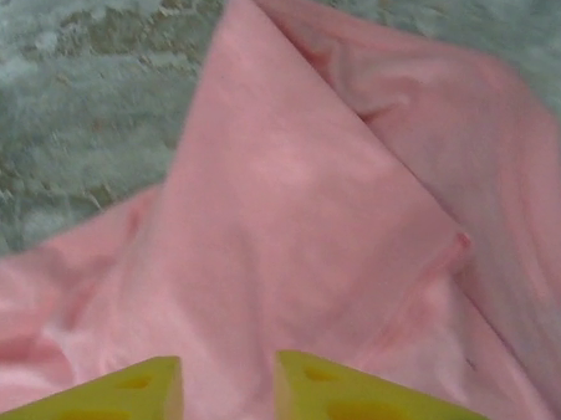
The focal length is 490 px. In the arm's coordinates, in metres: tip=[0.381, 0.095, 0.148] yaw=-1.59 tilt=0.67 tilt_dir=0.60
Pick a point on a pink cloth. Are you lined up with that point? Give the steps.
Pink cloth: at (358, 210)
Going straight down, the gripper lands at: (353, 296)
Error right in the image: about 0.003 m
Error up in the image: about 0.037 m
Image right, in the arm's axes = (cos(yaw), sin(yaw)) = (cos(-1.59), sin(-1.59)) = (-0.019, -1.000)
Image up, in the arm's axes = (-sin(yaw), cos(yaw)) = (1.000, -0.019)
Move = error right * image right + error up * image up = 0.003 * (-0.019, -1.000) + 0.037 * (1.000, -0.019) = (0.037, -0.004) m
Target = tip + move = (0.381, 0.095) + (0.037, -0.004) = (0.418, 0.091) m
Length of the move = sqrt(0.037^2 + (-0.004)^2) = 0.037 m
Lined up (within 0.02 m)? 0.037 >= 0.02, so no
